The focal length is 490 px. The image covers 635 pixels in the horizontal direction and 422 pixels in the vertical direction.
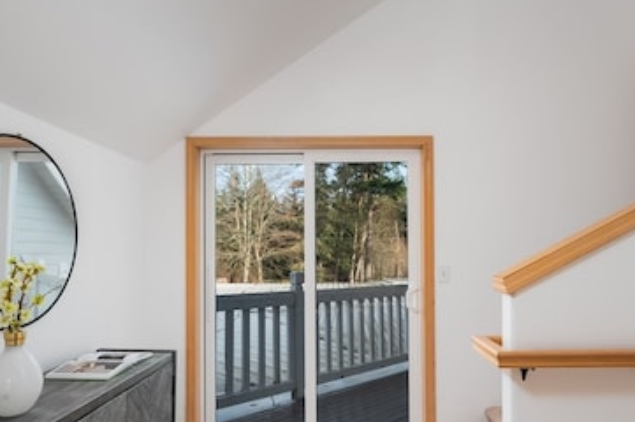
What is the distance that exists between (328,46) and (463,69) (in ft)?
2.84

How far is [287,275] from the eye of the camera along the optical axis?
3.26 metres

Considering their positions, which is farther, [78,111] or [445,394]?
[445,394]

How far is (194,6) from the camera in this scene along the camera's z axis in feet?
7.07

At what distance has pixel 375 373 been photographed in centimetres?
322

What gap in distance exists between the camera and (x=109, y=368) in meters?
2.08

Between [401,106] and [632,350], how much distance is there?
6.54ft

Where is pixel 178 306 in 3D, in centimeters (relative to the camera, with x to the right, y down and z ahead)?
(-89, 63, 315)

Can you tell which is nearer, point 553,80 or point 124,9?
point 124,9

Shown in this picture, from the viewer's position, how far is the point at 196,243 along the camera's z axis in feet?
10.5

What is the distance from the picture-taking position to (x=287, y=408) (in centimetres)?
323

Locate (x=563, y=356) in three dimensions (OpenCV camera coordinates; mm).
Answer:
(842, 498, 1616)

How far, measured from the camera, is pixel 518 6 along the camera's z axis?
316 cm

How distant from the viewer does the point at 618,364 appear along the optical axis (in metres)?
1.60

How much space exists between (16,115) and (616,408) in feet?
8.42

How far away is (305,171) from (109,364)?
169 centimetres

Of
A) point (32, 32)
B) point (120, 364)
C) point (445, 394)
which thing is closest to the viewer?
point (32, 32)

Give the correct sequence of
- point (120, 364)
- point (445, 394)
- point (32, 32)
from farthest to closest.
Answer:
point (445, 394) > point (120, 364) > point (32, 32)

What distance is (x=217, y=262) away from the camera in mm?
3303

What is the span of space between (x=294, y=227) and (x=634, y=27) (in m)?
2.48

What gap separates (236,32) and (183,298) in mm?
1641

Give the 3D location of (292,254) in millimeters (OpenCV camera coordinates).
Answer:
(-160, 296, 3264)

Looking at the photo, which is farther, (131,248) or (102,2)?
(131,248)
